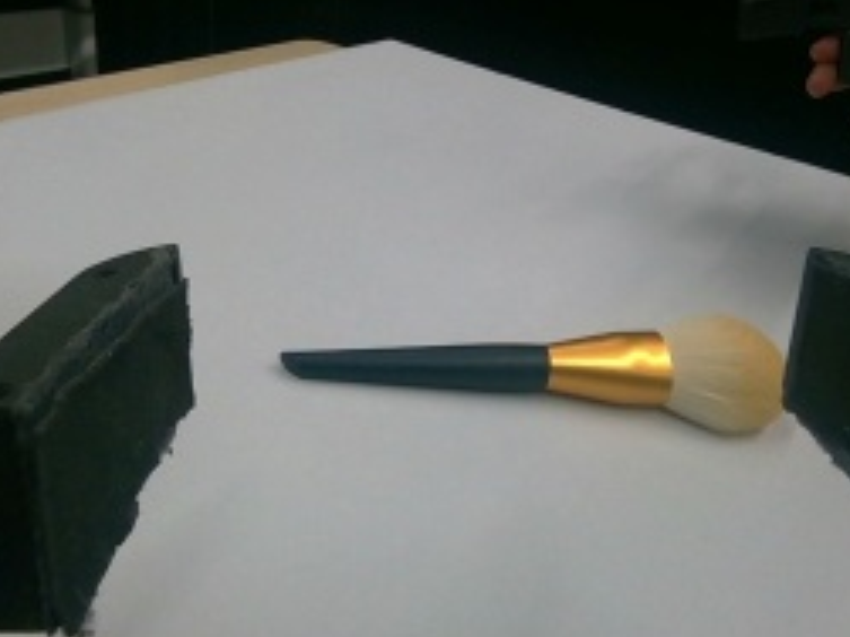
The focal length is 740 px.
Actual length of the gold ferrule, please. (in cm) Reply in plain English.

The actual length of the gold ferrule is close to 4.5 centimeters.

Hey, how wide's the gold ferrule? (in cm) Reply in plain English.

A grasp on the gold ferrule requires a jaw opening of about 2.5 centimeters.

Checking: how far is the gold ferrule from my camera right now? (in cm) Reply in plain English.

Looking through the camera, the gold ferrule is about 26.9 centimeters away.

